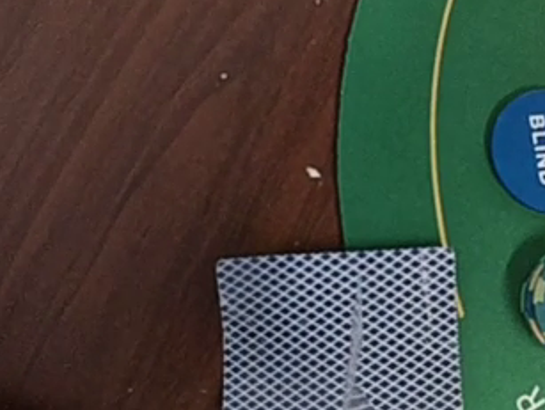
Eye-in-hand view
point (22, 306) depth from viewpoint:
0.228 meters
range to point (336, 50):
0.231 meters
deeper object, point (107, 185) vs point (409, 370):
point (107, 185)
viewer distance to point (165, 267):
0.223 meters
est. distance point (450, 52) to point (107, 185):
0.145 meters
